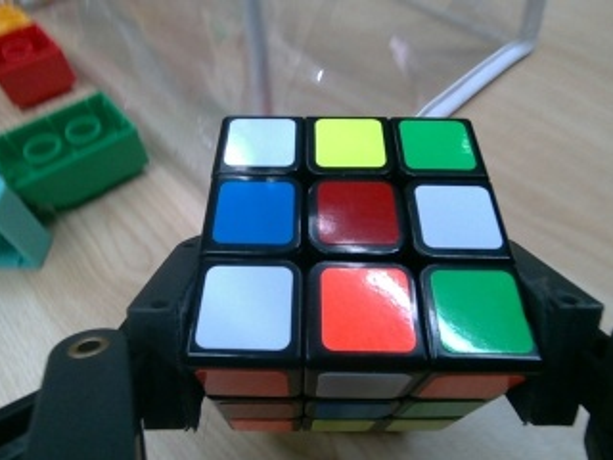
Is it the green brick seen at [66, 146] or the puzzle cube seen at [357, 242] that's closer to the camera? the puzzle cube
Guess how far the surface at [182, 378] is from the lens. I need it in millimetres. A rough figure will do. approx. 68mm
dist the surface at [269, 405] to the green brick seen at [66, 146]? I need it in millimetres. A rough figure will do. approx. 135mm
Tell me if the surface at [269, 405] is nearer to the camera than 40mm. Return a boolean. false
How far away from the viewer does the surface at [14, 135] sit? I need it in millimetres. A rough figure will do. approx. 159mm
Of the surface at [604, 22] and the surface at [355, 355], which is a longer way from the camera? the surface at [604, 22]
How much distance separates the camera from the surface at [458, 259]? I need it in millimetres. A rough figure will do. approx. 72mm
